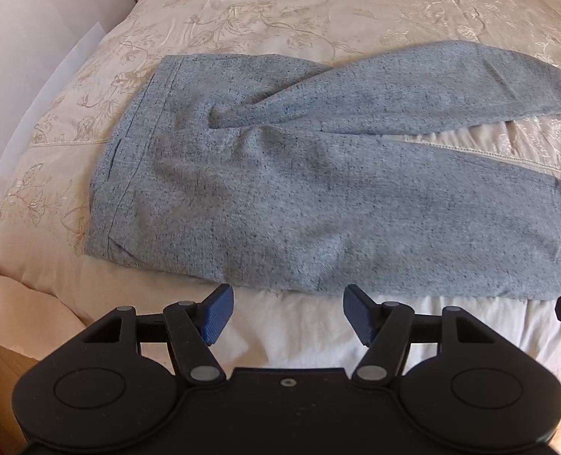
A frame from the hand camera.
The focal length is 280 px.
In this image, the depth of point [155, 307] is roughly 26.4 cm.
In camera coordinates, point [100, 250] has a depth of 27.9 cm.
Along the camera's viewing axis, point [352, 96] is 30.5 cm out.
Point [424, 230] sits 26.1 cm from the camera.
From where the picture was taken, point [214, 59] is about 36.0 cm away.
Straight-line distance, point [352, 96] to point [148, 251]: 28.6 cm.
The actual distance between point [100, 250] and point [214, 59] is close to 30.7 cm.
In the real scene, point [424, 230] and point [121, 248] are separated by 31.8 cm, point to point.
